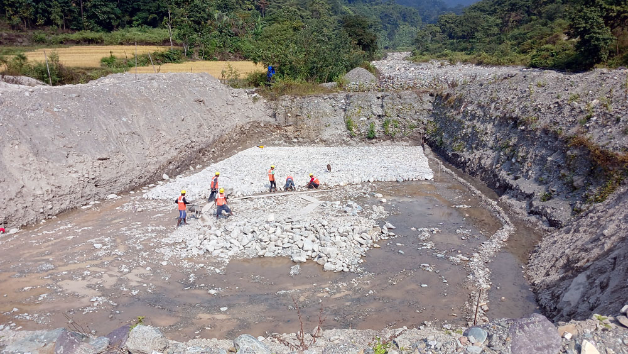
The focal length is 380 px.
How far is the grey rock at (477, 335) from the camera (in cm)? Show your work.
Edge pixels: (463, 335), (488, 335)
Actual size ≈ 39.5 cm
Size in pixels = 488 − 463 = 25 px
Distance from the camera = focal length × actual size / size in pixels = 380 × 39.5 / 25 = 600.4 cm
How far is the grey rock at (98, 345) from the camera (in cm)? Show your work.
Edge pixels: (93, 349), (108, 338)
Actual size ≈ 30.9 cm
Size in pixels = √((108 − 93)² + (349 − 338)²) = 19 px
Distance from the camera = focal length × actual size / size in pixels = 380 × 30.9 / 19 = 618.0 cm
